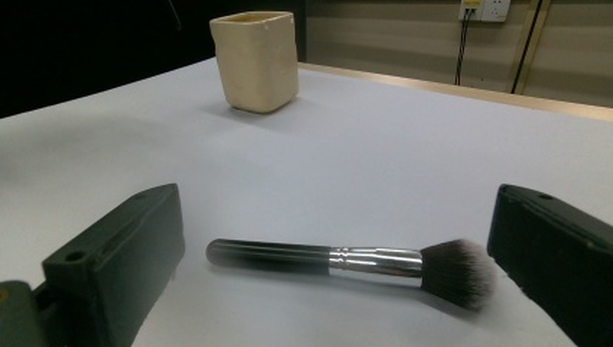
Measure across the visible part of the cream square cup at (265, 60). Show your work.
True size ≈ 9.7 cm
Edge pixels: (219, 65), (297, 58)
Size in pixels = √((297 - 219)² + (65 - 58)²) = 78 px
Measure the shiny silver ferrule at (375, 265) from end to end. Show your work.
True size ≈ 5.0 cm
Edge pixels: (329, 262), (422, 268)
Size in pixels = √((422 - 329)² + (268 - 262)²) = 93 px
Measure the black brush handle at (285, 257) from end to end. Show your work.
True size ≈ 7.6 cm
Edge pixels: (207, 252), (328, 260)
Size in pixels = √((328 - 207)² + (260 - 252)²) = 121 px
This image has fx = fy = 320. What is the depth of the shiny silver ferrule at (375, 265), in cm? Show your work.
Distance from the camera = focal length × true size / size in pixels = 320 × 5.0 / 93 = 17.2 cm
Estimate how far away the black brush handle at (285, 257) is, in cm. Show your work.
Distance from the camera = focal length × true size / size in pixels = 320 × 7.6 / 121 = 20.1 cm
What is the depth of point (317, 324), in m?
0.163
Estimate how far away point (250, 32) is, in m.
0.339
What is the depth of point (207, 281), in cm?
19.2
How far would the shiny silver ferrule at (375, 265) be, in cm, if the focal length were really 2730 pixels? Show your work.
Distance from the camera = focal length × true size / size in pixels = 2730 × 5.0 / 93 = 146.8 cm
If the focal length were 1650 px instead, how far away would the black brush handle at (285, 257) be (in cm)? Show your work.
Distance from the camera = focal length × true size / size in pixels = 1650 × 7.6 / 121 = 103.6 cm
